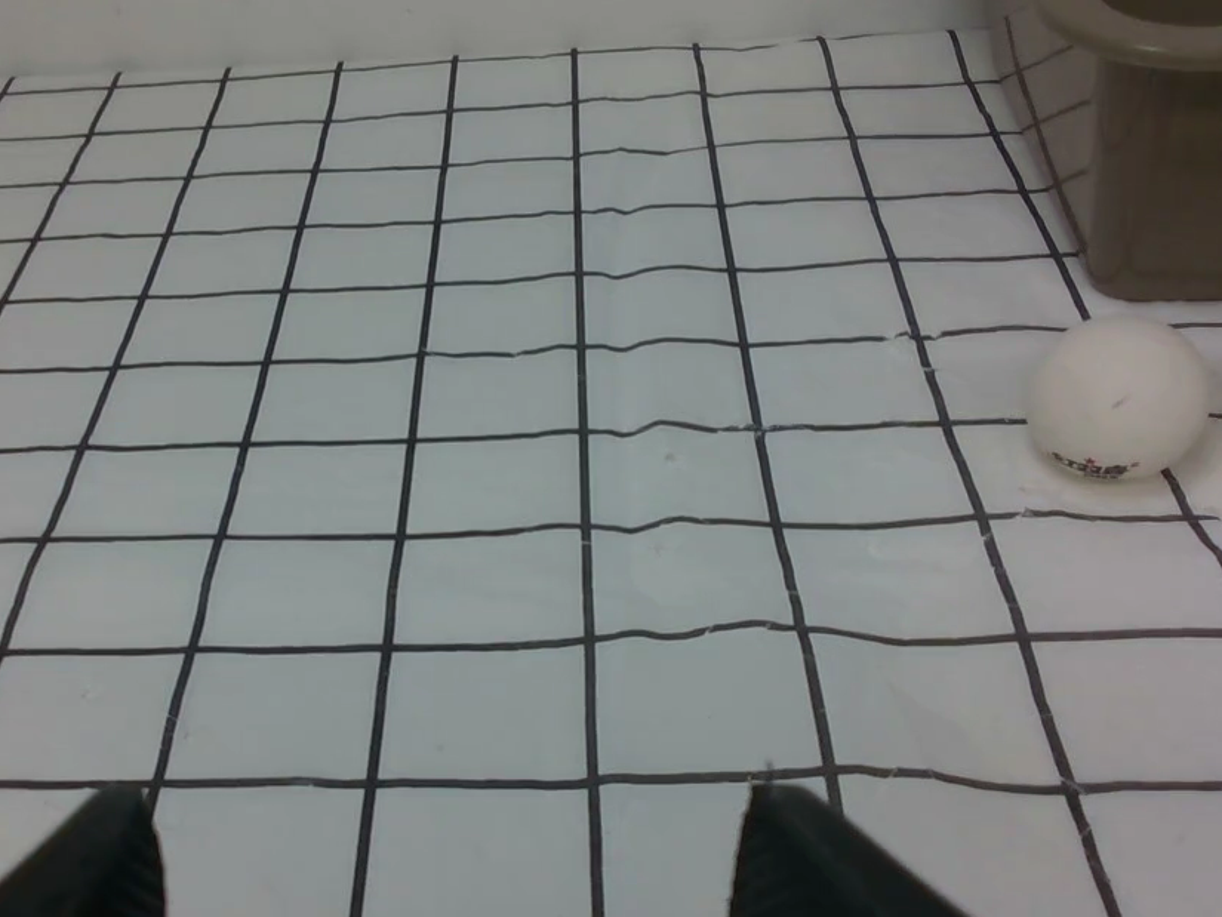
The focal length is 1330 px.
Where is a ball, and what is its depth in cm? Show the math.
Pixel: (1119, 382)
Endpoints: (1118, 317), (1118, 479)
Span in pixels = 479 - 317 = 162 px
Real span ≈ 3.9 cm
Depth = focal length * real span / span in pixels = 1330 * 3.9 / 162 = 32.0 cm
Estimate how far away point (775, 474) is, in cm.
34.7
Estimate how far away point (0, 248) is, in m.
0.471
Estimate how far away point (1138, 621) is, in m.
0.299
